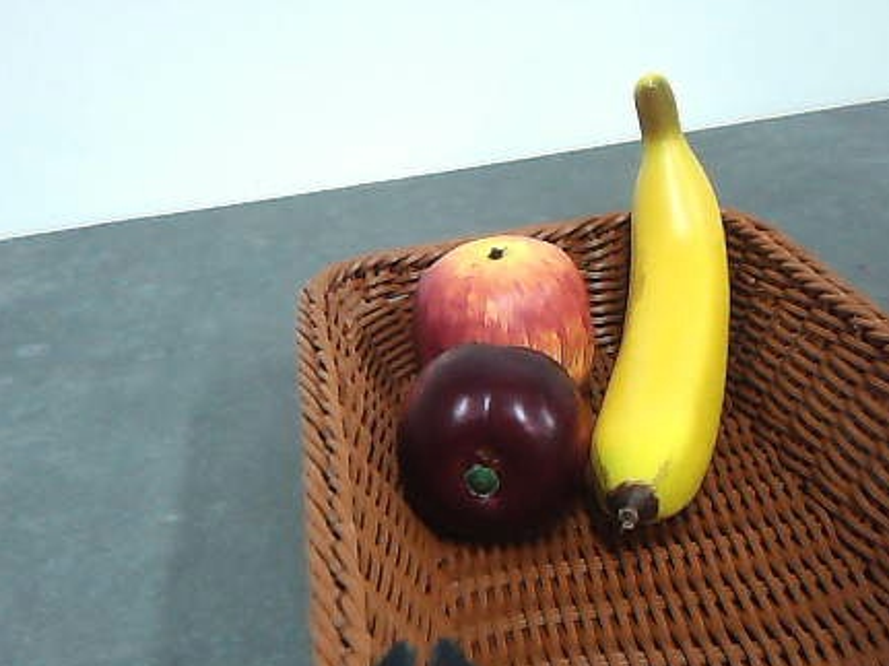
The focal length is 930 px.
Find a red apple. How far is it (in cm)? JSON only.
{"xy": [512, 289], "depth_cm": 33.8}
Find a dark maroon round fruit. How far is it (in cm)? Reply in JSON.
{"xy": [494, 421], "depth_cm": 29.0}
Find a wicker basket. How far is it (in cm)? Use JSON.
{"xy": [828, 648], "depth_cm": 26.7}
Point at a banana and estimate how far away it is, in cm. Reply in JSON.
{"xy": [659, 421], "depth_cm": 29.8}
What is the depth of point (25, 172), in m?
0.652
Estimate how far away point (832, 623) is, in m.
0.275
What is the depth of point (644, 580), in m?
0.300
